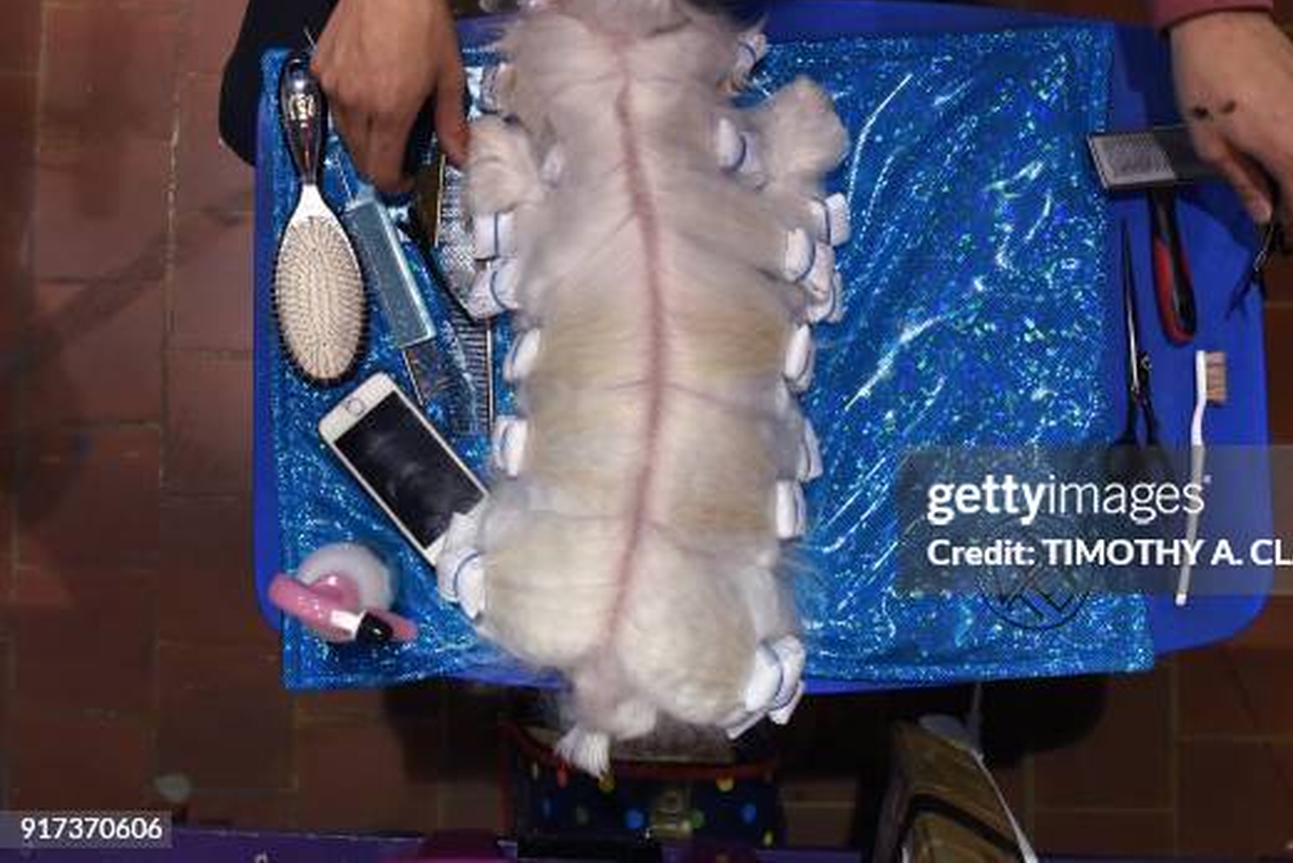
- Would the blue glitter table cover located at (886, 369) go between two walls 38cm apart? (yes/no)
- No.
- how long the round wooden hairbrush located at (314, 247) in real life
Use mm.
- Around 243mm long.
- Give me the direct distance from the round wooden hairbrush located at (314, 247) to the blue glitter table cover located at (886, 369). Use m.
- About 0.438m.
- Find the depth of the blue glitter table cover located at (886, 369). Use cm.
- About 132.4cm from the camera.
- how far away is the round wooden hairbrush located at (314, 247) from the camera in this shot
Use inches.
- The depth is 50.9in.
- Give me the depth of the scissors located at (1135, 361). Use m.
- Maybe 1.328m.
